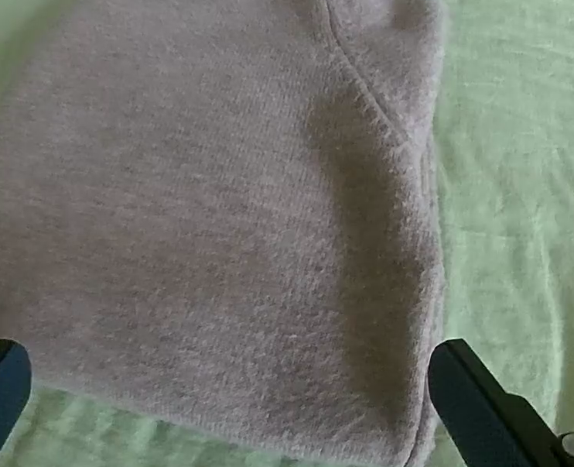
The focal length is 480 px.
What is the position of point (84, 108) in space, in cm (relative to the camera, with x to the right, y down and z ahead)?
(-8.9, -5.5, 19.3)

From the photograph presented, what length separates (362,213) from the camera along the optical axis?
0.168m

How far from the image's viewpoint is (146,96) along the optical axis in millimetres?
194

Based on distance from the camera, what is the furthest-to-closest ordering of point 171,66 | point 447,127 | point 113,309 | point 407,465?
point 447,127
point 171,66
point 113,309
point 407,465

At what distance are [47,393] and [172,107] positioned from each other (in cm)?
14.0

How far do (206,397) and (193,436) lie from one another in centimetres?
3.9

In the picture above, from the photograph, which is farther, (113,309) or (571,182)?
(571,182)

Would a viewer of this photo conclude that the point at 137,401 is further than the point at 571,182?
No

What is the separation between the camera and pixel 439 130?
0.243 meters

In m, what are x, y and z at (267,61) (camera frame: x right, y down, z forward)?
(-0.008, -0.077, 0.205)

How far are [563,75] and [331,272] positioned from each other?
221mm

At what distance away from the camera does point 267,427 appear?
0.473 ft

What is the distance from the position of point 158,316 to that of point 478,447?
4.48 inches

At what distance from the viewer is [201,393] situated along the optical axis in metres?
0.149

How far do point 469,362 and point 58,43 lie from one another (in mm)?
233

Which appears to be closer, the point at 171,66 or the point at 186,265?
the point at 186,265

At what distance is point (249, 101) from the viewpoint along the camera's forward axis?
19.4 centimetres

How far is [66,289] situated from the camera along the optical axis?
166 mm

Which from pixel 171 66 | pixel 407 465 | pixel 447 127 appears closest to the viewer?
pixel 407 465

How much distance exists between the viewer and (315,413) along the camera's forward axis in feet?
0.470

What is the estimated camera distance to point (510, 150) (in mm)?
232

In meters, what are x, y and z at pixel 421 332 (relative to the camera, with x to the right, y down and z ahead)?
(0.042, 0.031, 0.142)
